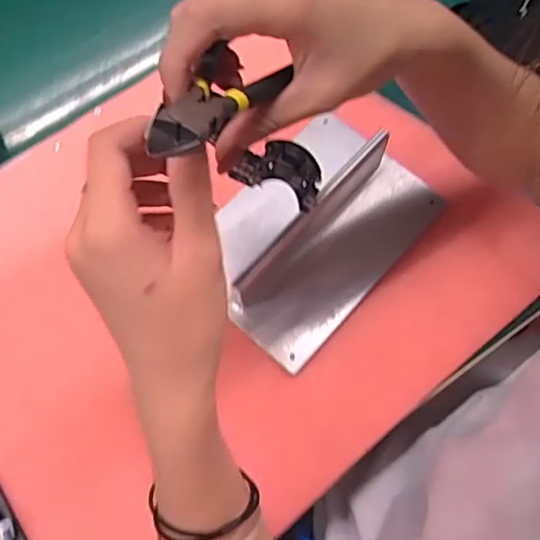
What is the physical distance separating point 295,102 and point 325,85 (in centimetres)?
1.6

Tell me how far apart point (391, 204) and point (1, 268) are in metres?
0.344

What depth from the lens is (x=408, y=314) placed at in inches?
18.52

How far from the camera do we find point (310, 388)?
0.467m

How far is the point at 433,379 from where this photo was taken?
46.0cm

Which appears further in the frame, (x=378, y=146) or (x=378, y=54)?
(x=378, y=146)

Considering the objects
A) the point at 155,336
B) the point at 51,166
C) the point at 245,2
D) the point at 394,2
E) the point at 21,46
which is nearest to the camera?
the point at 245,2

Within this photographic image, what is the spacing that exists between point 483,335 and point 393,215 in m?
0.123

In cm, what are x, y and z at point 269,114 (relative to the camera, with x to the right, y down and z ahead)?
(0.0, -7.3, 26.3)

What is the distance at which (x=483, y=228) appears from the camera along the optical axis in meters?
0.478

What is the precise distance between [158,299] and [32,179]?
12.91 inches

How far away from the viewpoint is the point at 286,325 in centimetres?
45.1

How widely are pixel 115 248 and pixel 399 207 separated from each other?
30.7 centimetres

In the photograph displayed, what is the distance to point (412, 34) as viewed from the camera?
0.887 ft

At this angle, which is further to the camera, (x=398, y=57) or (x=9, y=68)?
(x=9, y=68)

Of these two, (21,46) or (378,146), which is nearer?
(378,146)

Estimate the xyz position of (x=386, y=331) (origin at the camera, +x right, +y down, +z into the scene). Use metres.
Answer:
(0.097, 0.051, 0.472)

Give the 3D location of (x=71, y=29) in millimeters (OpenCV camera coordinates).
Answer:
(-298, -361, 838)

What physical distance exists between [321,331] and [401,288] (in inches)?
3.15

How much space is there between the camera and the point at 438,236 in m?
0.475

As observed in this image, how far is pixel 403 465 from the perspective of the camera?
1.747 ft

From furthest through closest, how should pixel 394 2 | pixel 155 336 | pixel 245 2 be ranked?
1. pixel 394 2
2. pixel 155 336
3. pixel 245 2

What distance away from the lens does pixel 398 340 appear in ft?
1.541
